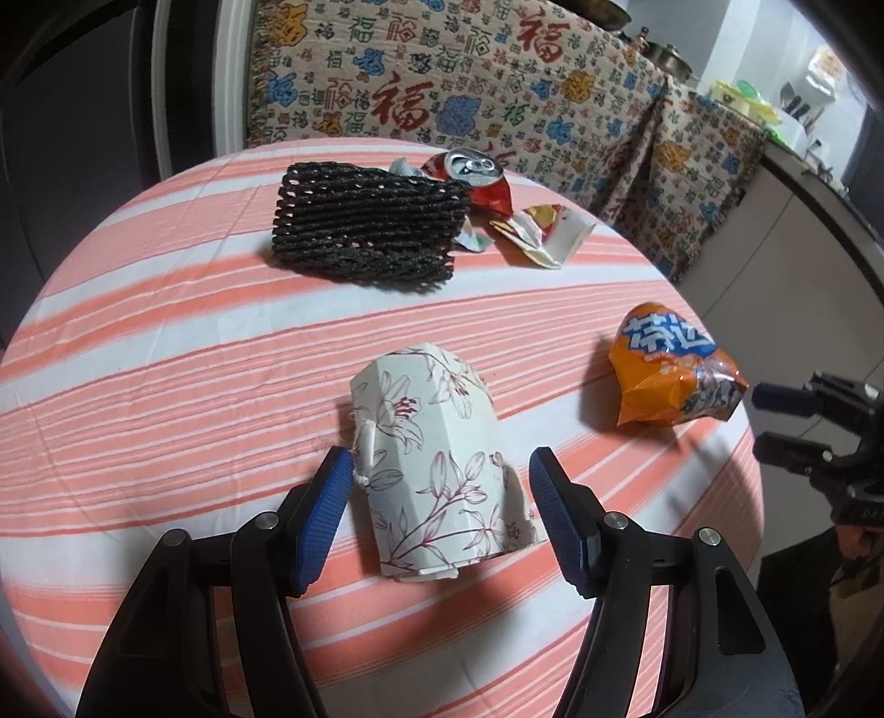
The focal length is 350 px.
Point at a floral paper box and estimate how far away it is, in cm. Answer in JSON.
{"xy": [437, 459], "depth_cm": 10.7}
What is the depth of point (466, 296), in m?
0.240
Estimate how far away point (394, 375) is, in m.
0.124
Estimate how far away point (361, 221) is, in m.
0.209
